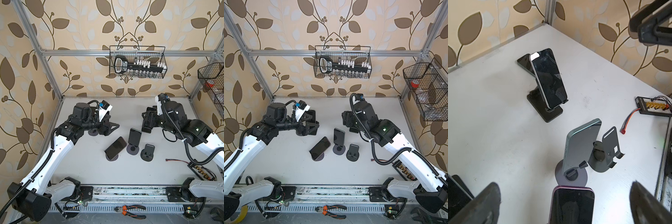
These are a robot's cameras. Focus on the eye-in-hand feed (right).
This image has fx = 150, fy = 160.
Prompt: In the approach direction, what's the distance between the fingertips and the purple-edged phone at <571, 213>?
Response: 7.8 centimeters

